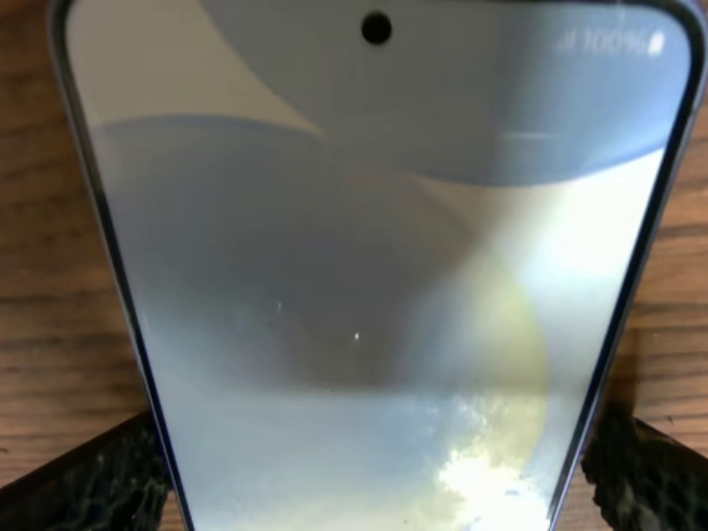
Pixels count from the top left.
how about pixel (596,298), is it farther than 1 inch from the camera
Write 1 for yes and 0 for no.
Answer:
1
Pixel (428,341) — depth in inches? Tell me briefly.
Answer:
Its depth is about 2.9 inches.
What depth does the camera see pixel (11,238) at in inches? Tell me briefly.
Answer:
The camera is 3.1 inches from pixel (11,238).
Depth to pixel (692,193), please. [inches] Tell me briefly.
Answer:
Depth: 2.6 inches.
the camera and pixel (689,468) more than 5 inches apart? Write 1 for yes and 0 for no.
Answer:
0
